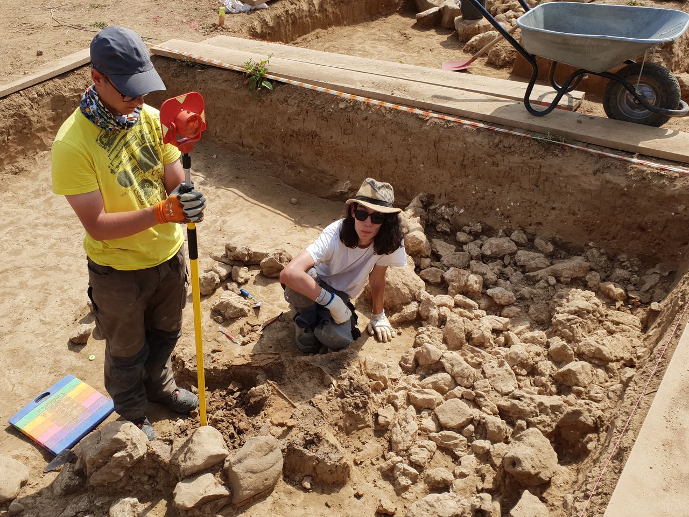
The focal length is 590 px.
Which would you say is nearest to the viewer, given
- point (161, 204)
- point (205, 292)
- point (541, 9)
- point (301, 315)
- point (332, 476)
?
point (161, 204)

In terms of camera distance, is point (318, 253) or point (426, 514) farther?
point (318, 253)

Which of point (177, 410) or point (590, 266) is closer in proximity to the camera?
point (177, 410)

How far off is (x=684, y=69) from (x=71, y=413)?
279 inches

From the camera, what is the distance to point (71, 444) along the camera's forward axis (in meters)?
3.42

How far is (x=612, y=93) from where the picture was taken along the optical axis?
16.2 feet

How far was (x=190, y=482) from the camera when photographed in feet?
9.48

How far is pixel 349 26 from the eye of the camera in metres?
9.75

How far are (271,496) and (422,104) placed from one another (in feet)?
11.7

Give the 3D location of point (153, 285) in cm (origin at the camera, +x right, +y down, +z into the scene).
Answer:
(-98, 14, 299)

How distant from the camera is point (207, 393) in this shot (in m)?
3.63

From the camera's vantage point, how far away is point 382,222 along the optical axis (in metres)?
3.47

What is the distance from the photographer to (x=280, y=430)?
3.27 m

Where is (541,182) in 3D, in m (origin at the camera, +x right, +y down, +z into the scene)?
(1.56, -0.60, 4.80)

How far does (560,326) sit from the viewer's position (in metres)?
3.95

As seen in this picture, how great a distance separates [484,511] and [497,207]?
2.77m

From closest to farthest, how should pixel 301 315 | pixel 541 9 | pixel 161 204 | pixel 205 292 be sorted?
pixel 161 204
pixel 301 315
pixel 205 292
pixel 541 9

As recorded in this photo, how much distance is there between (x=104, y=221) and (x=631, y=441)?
2551 mm

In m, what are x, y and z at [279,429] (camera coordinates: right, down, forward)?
(-0.36, 0.94, 3.27)

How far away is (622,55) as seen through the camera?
4477 mm

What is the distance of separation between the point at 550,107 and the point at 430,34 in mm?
5218

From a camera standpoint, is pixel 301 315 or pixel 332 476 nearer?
pixel 332 476

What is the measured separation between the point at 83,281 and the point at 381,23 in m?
7.21
